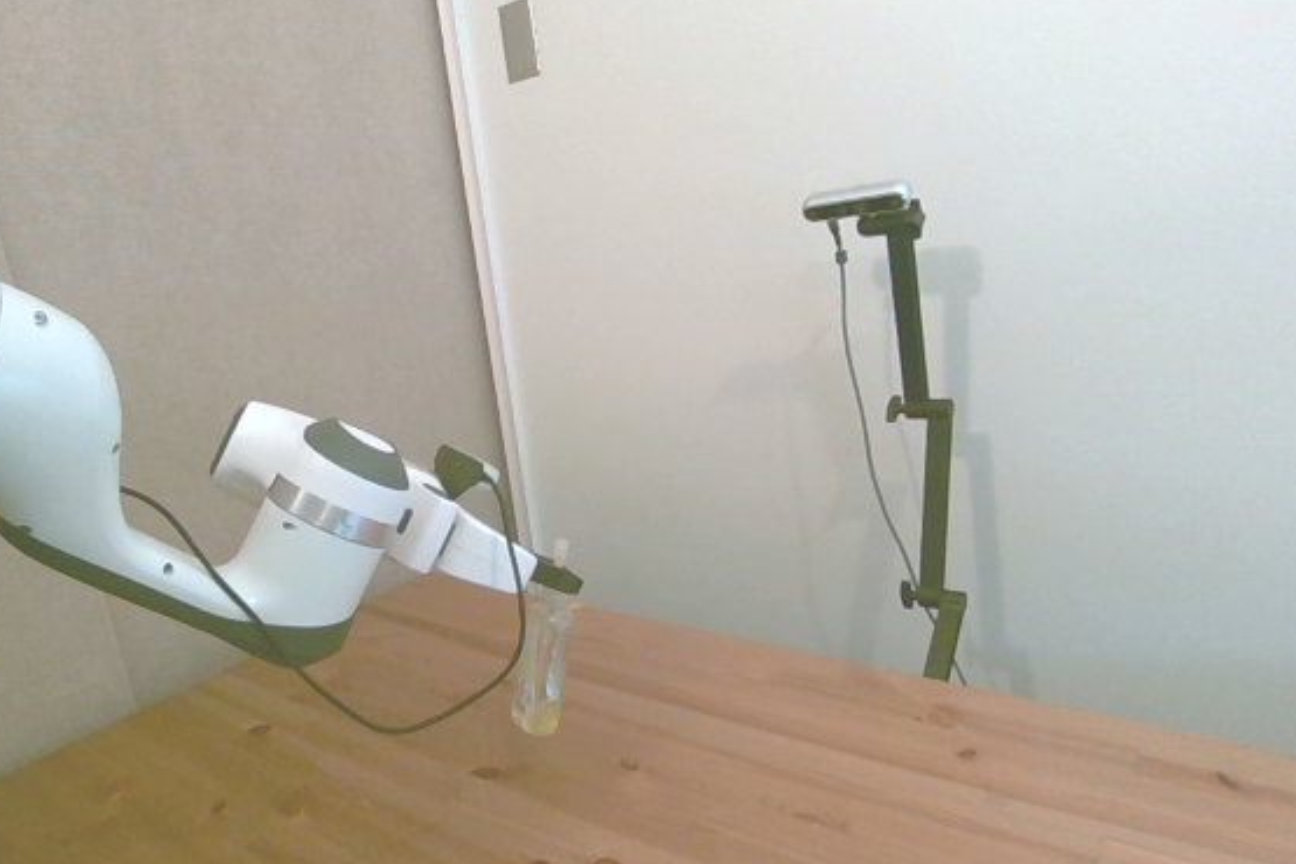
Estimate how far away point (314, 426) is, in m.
0.672
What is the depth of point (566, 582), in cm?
87.2
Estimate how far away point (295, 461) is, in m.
0.652
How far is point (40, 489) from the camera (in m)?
0.502
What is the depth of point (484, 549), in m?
0.741
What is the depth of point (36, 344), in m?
0.477
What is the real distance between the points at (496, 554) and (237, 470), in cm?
21.0
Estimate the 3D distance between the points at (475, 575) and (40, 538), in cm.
31.8
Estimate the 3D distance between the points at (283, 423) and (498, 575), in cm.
20.8
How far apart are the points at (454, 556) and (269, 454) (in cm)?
16.4
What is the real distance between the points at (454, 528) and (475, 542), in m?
0.021
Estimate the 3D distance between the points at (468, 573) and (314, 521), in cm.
14.6
